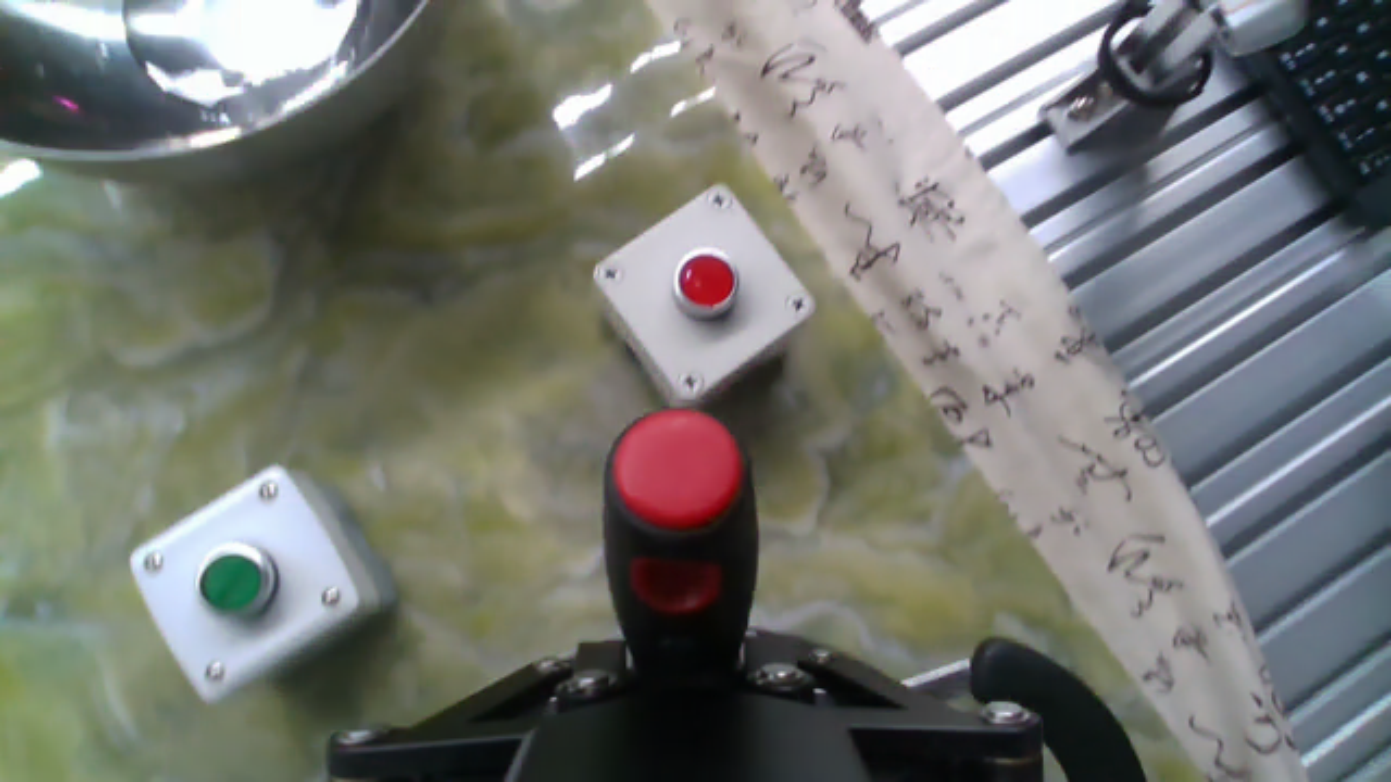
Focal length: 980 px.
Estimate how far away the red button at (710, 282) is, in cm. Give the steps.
Actual span: about 2.5 cm
Opposite edges: (677, 282), (735, 282)
Apparent span = 735 - 677 = 58 px
Depth = focal length * actual span / apparent span = 980 * 2.5 / 58 = 42.2 cm
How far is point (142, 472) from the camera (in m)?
0.480
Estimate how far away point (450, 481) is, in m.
0.490
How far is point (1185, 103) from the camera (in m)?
0.513
